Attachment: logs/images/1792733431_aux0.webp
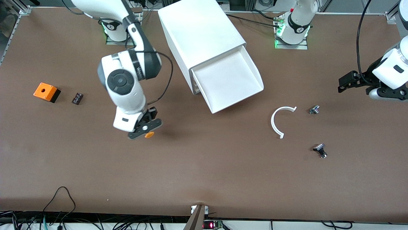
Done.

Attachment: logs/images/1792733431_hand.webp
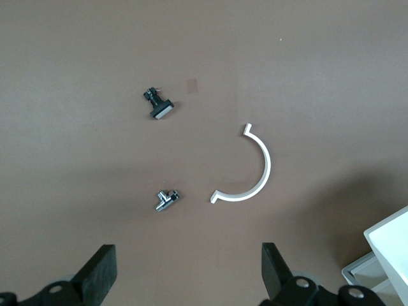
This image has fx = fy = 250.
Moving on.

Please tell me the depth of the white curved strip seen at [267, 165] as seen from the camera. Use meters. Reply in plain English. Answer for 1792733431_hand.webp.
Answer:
0.550 metres.
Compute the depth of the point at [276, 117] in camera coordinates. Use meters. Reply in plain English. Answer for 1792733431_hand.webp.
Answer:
The point at [276, 117] sits about 0.548 metres away.
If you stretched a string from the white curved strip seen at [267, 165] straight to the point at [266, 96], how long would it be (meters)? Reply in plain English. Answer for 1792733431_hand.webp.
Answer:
Roughly 0.152 metres in a straight line.
